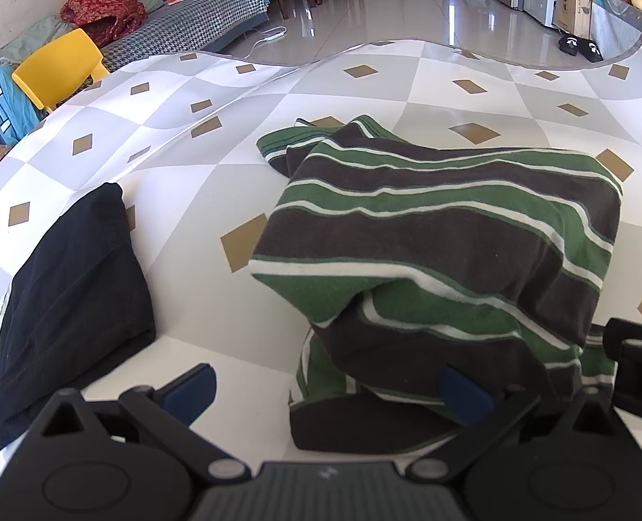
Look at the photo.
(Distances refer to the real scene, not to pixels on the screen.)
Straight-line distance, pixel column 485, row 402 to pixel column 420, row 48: 666 mm.
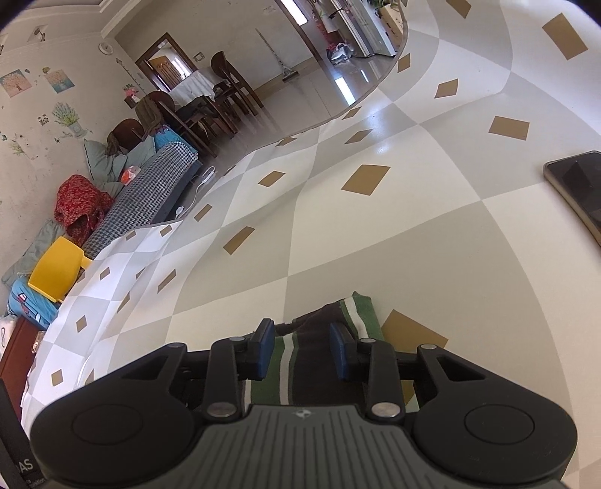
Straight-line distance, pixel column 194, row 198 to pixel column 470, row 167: 1736 mm.
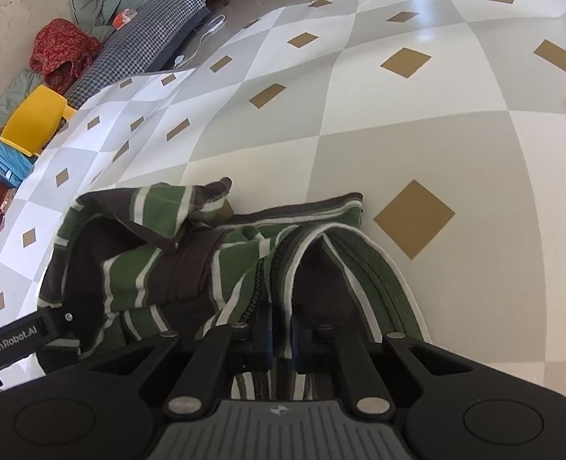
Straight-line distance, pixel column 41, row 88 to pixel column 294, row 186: 1164 mm.
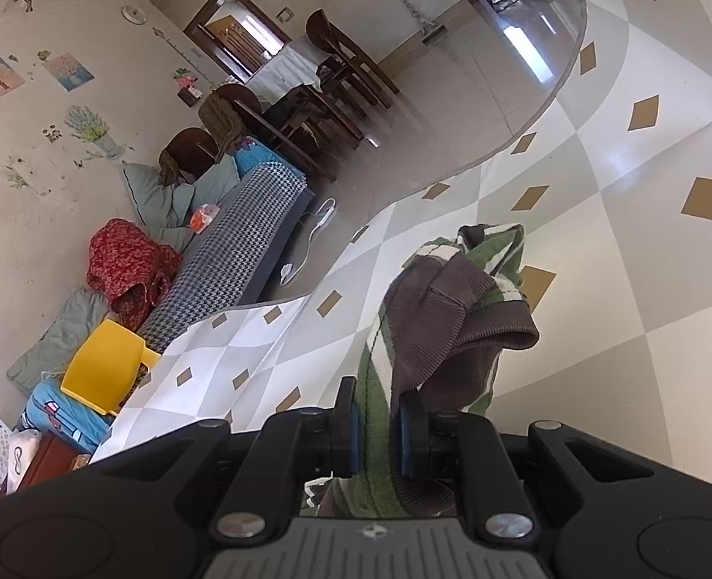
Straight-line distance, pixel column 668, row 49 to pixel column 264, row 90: 2584 mm.
